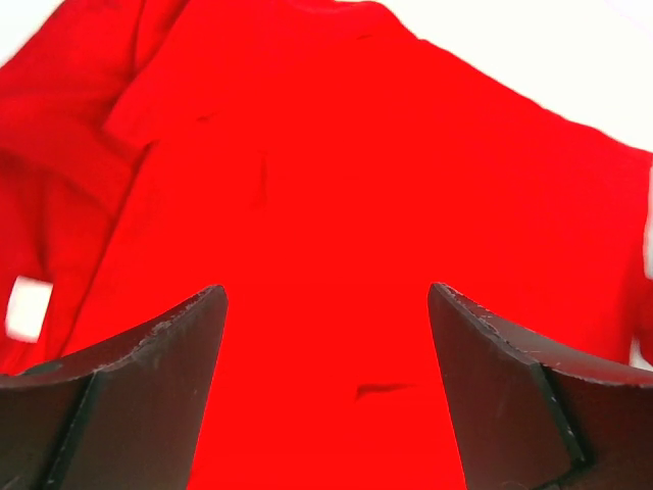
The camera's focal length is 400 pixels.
Give the depth of the surface at [302, 354] relative to the camera. Report lengths in centimetres.
Around 26.9 cm.
What's the distance between the surface at [302, 354] and the surface at [492, 287] in centimetres?
Around 18.3 cm.
Which of these is closer to the viewer: the surface at [369, 300] or the surface at [147, 163]?
The surface at [147, 163].
The surface at [10, 141]: less than 30 cm from camera?
Yes.
What depth would a depth sensor at the camera report for the surface at [601, 160] in centimetres?
Around 42.6 cm.
